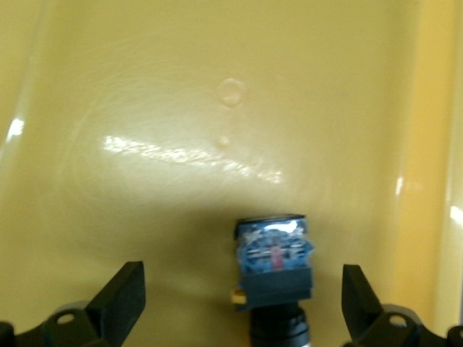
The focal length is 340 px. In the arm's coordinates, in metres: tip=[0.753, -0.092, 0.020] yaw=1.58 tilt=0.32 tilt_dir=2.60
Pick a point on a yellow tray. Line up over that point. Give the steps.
Yellow tray: pixel (199, 85)
Going straight down, the gripper lands at: (246, 272)
Error right in the image ≈ -0.024 m
Error up in the image ≈ 0.099 m
Image right, in the arm's axes = (cos(yaw), sin(yaw)) = (cos(1.58), sin(1.58)) = (-0.009, 1.000)
Image up, in the arm's axes = (-sin(yaw), cos(yaw)) = (-1.000, -0.009)
Move = error right · image right + error up · image up = -0.024 · (-0.009, 1.000) + 0.099 · (-1.000, -0.009) = (-0.099, -0.025) m
Target = tip + move = (0.753, -0.092) + (-0.099, -0.025) = (0.654, -0.117) m
Length of the move = √((-0.099)² + (-0.025)²) = 0.102 m
Lined up before moving (within 0.02 m)? 0.102 ≥ 0.02, so no
